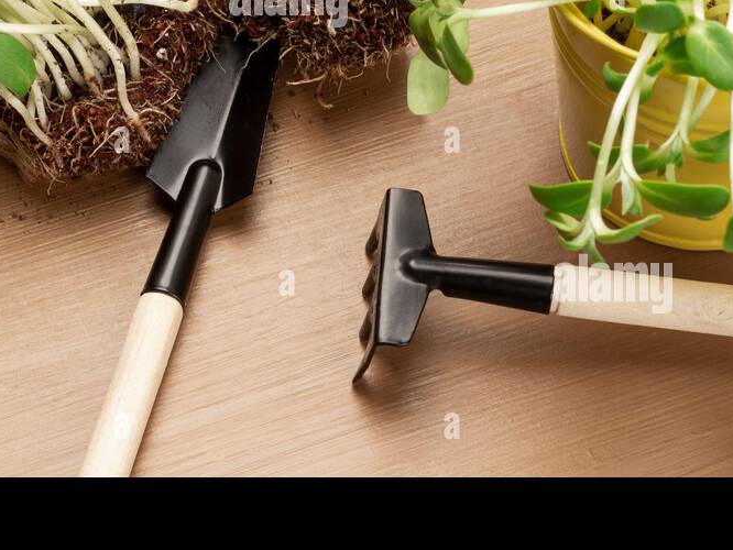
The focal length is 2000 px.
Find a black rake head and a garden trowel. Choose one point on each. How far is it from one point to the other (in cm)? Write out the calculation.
Black rake head: pixel (433, 272), depth ≈ 46.8 cm
Garden trowel: pixel (196, 194), depth ≈ 49.0 cm
Difference in the image plane ≈ 5.9 cm
Depth difference = 49.0 - 46.8 = 2.2 cm
Straight-line distance = sqrt(difference in the image plane^2 + depth difference^2) = sqrt(5.9^2 + 2.2^2) = 6.3 cm
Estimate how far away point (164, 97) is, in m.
0.501
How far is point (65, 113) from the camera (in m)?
0.497
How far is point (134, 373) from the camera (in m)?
0.467
